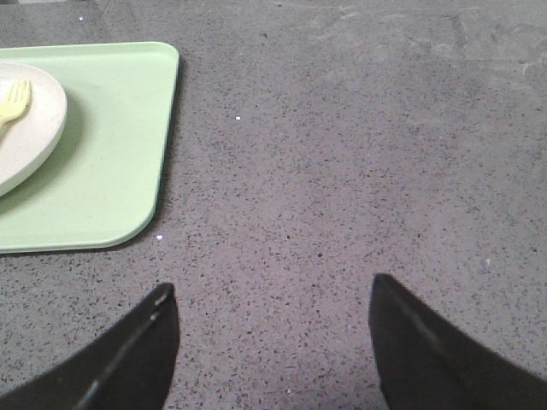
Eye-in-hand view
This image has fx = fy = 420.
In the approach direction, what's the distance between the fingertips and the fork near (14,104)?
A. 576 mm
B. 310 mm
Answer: B
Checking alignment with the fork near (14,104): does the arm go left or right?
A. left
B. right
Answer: A
